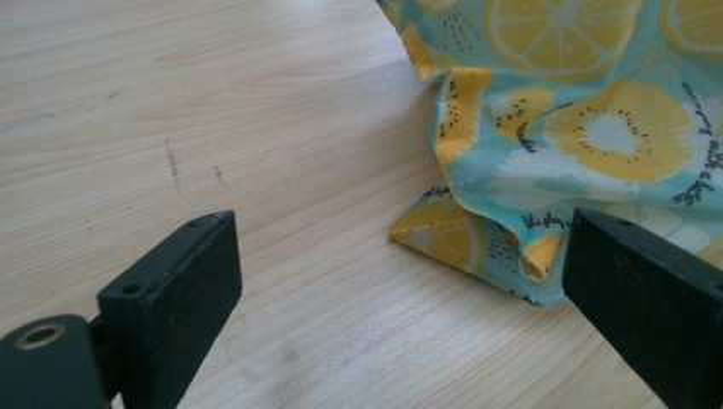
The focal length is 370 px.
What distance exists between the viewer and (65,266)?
16.4cm

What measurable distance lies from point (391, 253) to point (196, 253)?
0.358 ft

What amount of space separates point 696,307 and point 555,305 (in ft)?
0.347

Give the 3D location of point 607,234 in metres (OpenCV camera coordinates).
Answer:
(0.053, 0.006, 0.079)

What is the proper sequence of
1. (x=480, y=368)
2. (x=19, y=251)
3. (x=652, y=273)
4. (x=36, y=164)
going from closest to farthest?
(x=652, y=273) < (x=480, y=368) < (x=19, y=251) < (x=36, y=164)

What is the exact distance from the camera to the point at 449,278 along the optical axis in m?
0.166

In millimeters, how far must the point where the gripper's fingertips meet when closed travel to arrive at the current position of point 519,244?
54

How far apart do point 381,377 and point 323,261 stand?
0.180ft

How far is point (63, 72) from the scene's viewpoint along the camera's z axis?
0.797 feet

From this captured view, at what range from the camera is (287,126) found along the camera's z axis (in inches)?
8.62

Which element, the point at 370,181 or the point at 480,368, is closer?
the point at 480,368

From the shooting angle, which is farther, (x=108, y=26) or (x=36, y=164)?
(x=108, y=26)

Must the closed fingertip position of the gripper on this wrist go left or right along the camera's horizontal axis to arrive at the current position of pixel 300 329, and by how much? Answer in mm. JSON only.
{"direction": "left", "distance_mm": 34}

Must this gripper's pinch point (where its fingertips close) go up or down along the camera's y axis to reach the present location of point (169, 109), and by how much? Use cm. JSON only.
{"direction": "up", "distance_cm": 6.5}

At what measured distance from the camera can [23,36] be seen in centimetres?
26.4

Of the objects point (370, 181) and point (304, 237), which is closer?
point (304, 237)

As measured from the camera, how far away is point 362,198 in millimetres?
190

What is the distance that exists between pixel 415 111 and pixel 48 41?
26.4 cm

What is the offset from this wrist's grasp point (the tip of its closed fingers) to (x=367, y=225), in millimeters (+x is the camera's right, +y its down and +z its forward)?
(-7, 3, 67)

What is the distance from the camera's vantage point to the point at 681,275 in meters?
0.063

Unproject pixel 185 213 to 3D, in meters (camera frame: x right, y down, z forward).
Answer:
(-0.087, 0.004, 0.182)

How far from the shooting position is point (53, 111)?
0.221 m

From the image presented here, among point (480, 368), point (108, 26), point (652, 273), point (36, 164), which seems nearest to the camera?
point (652, 273)

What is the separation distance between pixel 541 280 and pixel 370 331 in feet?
0.225

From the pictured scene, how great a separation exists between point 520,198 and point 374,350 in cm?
8.2

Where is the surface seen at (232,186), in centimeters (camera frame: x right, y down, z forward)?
(-6.7, -0.9, 19.2)

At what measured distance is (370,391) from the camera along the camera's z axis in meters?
0.138
